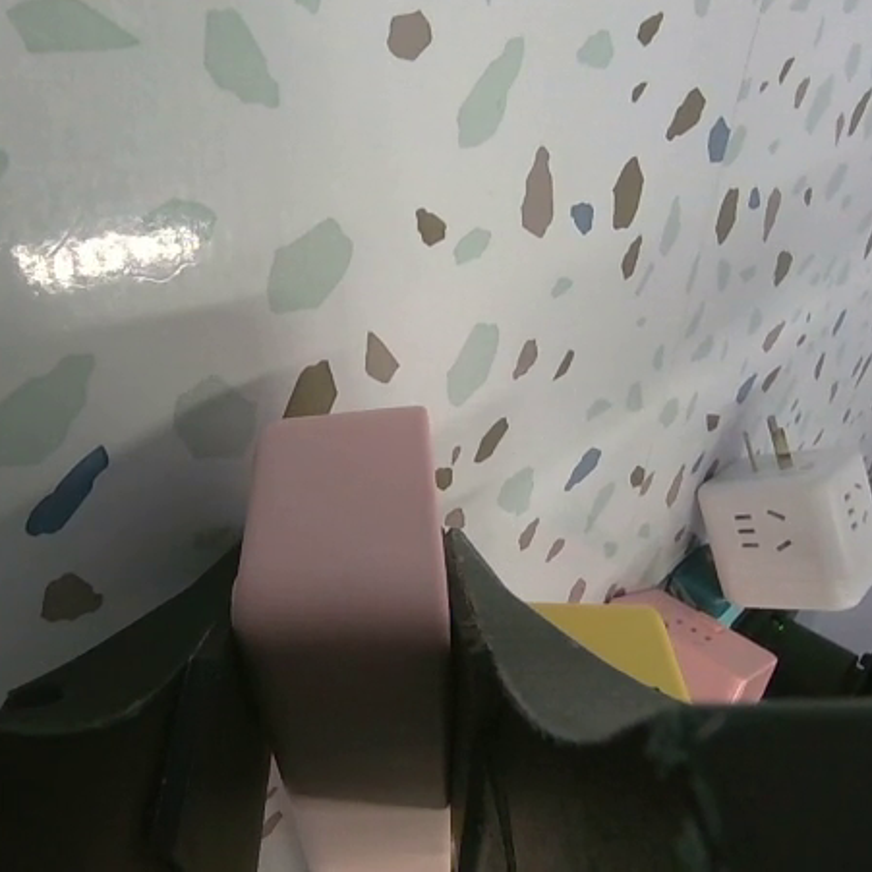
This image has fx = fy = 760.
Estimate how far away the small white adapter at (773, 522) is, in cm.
31.5
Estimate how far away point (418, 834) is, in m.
0.129
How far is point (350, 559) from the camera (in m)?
0.098
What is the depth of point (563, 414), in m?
0.221
